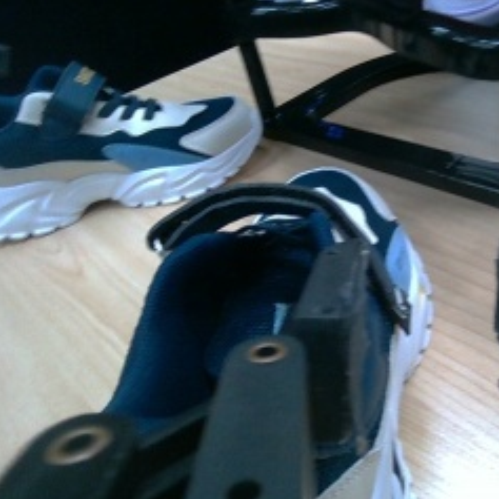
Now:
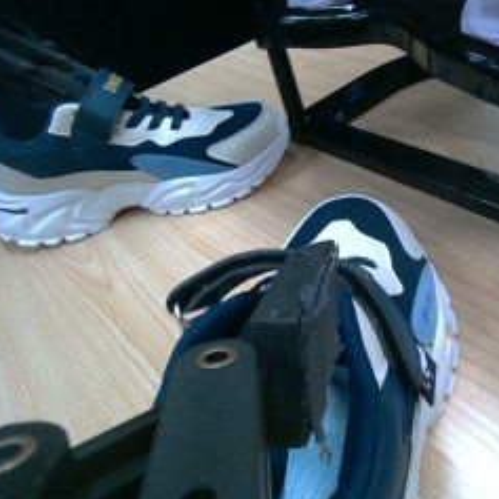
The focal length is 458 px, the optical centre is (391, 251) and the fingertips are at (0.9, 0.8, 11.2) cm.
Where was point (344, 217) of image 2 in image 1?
[319, 186]
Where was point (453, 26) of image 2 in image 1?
[416, 5]
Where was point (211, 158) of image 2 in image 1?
[184, 148]
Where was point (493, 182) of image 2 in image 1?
[460, 161]
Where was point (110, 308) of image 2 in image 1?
[82, 294]
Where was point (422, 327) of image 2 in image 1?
[396, 272]
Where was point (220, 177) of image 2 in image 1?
[194, 167]
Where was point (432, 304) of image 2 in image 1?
[405, 258]
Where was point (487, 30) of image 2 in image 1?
[448, 7]
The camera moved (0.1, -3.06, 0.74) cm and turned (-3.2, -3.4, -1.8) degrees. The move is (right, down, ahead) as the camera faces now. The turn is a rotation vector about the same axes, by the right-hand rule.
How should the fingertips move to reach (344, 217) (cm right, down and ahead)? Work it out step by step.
Same point in image 1: (319, 186)
Lens distortion: small
Without the rotation = (319, 186) rotated by (3.2, 3.4, 1.8) degrees = (349, 158)
Shift in y = 158 − 217 = -59 px
Pixels from centre = 158 − 251 = -93 px
Depth = (focal length × move down − pixels from centre × move ahead) / shift = (458 × (-3.06) − (-93) × 0.74) / (-59) = (-1401.48 − (-68.82)) / (-59) = -1332.66 / (-59) = 22.6 cm
Right of the camera = (x − centre x) × depth / focal length = (344 − 391) × 22.6 / 458 = -2.3 cm
Down from the camera = (y − centre y) × depth / focal length = (217 − 251) × 22.6 / 458 = -1.7 cm
From the fingertips = (right, down, depth) − fingertips = (-2.3, -1.7, 22.6) − (0.9, 0.8, 11.2) = (-3.2, -2.5, 11.4) cm
Would closing now pinch that exact spot? no
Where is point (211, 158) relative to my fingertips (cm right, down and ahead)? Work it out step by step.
Same point in image 1: (184, 148)
Lens distortion: small
Without the rotation = (184, 148) rotated by (3.2, 3.4, 1.8) degrees = (217, 118)
Shift in y = 118 − 158 = -40 px
Pixels from centre = 118 − 251 = -133 px
Depth = (focal length × move down − pixels from centre × move ahead) / shift = (458 × (-3.06) − (-133) × 0.74) / (-40) = (-1401.48 − (-98.42)) / (-40) = -1303.06 / (-40) = 32.6 cm
Right of the camera = (x − centre x) × depth / focal length = (211 − 391) × 32.6 / 458 = -12.8 cm
Down from the camera = (y − centre y) × depth / focal length = (158 − 251) × 32.6 / 458 = -6.6 cm
From the fingertips = (right, down, depth) − fingertips = (-12.8, -6.6, 32.6) − (0.9, 0.8, 11.2) = (-13.7, -7.4, 21.4) cm
Would closing now pinch that exact spot? no
